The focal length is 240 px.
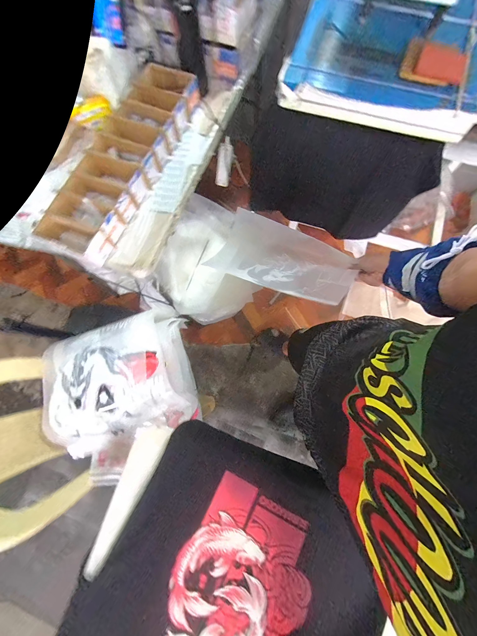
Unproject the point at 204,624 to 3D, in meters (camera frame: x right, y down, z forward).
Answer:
(-0.064, 0.582, 0.453)

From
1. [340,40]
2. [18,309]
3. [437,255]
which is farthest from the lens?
[18,309]

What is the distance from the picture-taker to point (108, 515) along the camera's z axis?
0.47 m

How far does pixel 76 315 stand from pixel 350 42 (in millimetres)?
1836

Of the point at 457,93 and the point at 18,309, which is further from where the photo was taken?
the point at 18,309

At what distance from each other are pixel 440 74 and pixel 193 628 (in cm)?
120.9

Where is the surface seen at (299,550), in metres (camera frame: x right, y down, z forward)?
(0.121, 0.463, 0.474)

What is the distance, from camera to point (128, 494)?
0.48m

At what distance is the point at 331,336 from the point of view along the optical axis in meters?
0.51

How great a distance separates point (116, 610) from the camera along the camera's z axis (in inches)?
20.80

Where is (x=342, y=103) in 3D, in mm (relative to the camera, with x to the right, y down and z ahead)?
(231, -479, 531)

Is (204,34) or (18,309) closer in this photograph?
(204,34)

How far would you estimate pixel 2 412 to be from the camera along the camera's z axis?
133.6 centimetres

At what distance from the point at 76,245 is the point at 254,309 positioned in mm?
945

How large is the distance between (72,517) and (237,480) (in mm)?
1212

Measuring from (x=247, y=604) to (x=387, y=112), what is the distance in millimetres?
1045

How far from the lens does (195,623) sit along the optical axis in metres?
0.45

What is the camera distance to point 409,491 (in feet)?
0.66

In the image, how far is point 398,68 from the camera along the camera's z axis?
0.51 meters

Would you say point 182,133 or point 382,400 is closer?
point 382,400

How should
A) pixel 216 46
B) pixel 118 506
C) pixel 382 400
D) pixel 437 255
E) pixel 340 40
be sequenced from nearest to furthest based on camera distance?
1. pixel 382 400
2. pixel 437 255
3. pixel 118 506
4. pixel 340 40
5. pixel 216 46

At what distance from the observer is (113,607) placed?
0.53 m

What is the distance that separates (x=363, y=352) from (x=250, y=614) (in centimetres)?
54.5
